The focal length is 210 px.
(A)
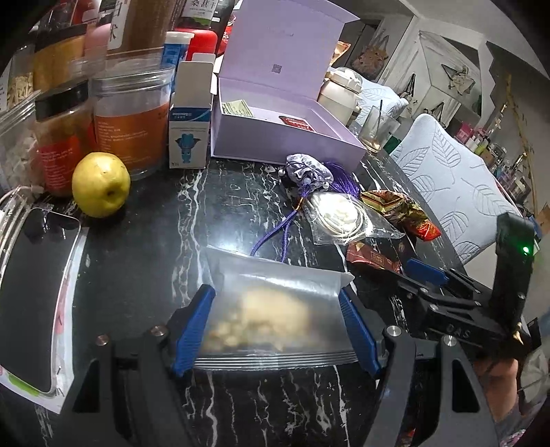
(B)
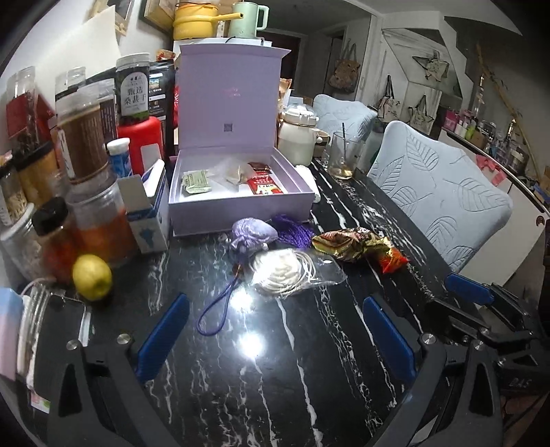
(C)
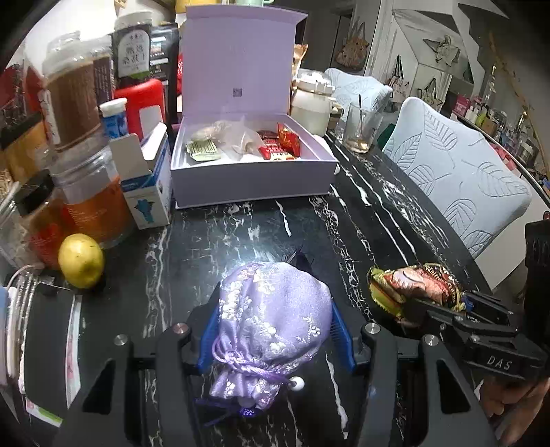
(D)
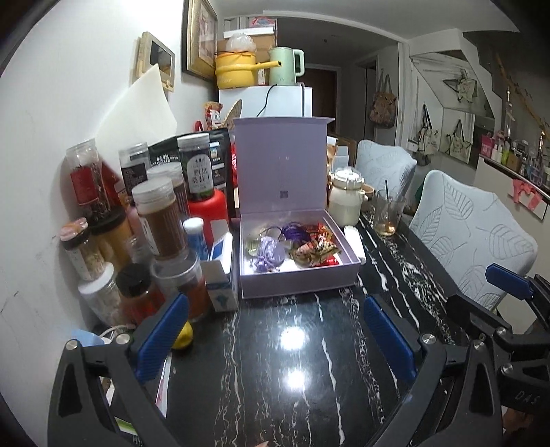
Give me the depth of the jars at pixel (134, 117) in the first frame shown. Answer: Maybe 0.130 m.
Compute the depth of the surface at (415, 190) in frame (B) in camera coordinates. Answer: That's 0.465 m.
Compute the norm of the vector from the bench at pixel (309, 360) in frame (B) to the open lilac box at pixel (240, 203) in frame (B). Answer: Estimated: 0.217 m.
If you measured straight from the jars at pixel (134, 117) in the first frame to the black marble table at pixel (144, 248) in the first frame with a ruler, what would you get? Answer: ~0.111 m
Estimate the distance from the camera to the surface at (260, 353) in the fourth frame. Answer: Its depth is about 0.275 m.
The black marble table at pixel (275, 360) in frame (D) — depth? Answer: Roughly 0.266 m from the viewpoint.
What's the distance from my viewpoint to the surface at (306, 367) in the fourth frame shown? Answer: The surface at (306, 367) in the fourth frame shown sits about 0.255 m away.
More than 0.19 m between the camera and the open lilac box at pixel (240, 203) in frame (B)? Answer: Yes
